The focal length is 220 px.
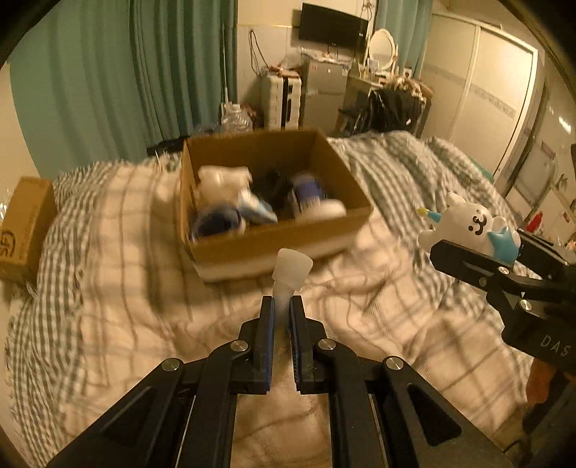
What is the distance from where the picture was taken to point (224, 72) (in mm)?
1552

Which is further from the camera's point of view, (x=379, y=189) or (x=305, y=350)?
(x=379, y=189)

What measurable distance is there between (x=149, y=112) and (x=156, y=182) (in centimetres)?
188.4

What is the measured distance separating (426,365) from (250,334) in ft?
0.631

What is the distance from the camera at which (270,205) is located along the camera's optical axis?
323 millimetres

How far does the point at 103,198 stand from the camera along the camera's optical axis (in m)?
0.282

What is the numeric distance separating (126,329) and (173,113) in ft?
7.095

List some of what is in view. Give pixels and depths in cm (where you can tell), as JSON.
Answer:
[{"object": "beige plaid blanket", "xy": [108, 270], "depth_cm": 23.2}, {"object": "small cardboard box", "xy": [25, 223]}, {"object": "open cardboard box", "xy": [281, 241], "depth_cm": 22.9}]

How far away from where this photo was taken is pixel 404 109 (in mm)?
1045

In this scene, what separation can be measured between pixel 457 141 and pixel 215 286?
109.47 inches

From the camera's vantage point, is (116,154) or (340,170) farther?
(116,154)

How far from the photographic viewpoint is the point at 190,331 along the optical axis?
0.237 meters

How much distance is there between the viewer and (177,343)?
9.03 inches

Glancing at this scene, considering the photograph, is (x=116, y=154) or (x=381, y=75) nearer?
(x=116, y=154)

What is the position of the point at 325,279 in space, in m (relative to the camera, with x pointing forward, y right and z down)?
(0.300, 0.063, 0.047)

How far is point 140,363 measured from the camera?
0.582 feet

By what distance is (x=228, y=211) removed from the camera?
212mm

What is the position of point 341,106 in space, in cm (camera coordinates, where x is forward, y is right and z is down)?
(169.9, 56.5, -129.1)
